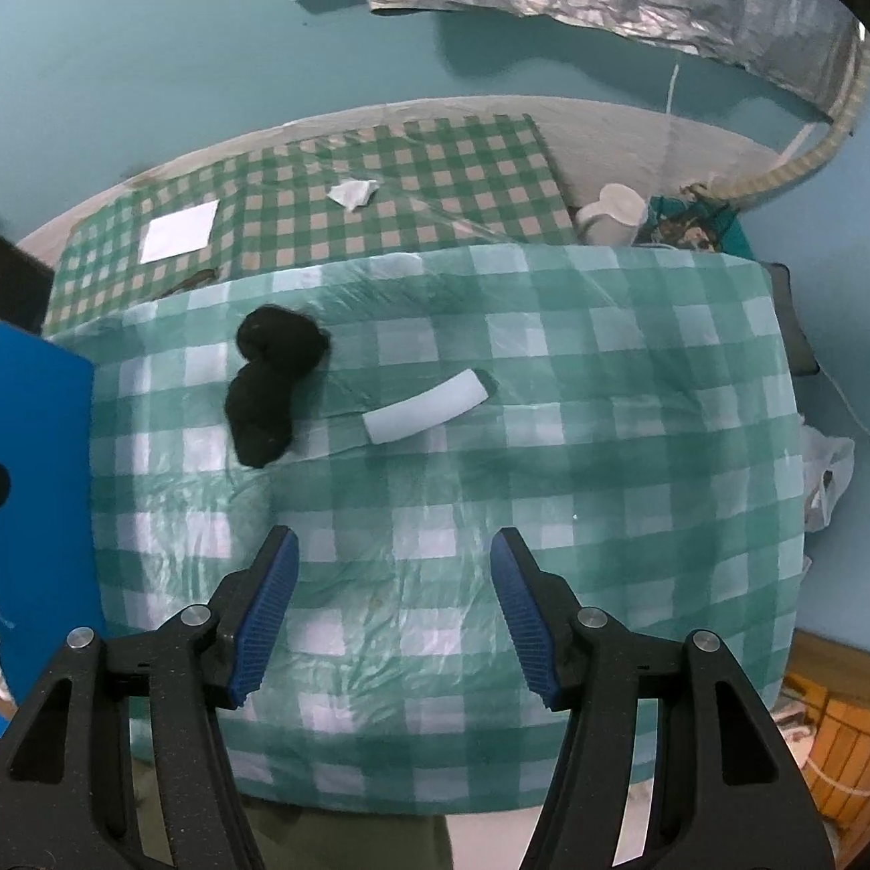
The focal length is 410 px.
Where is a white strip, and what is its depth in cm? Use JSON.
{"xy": [454, 397], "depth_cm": 22.8}
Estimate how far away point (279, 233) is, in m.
0.65
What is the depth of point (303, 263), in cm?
63.8
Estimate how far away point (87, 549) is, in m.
0.25
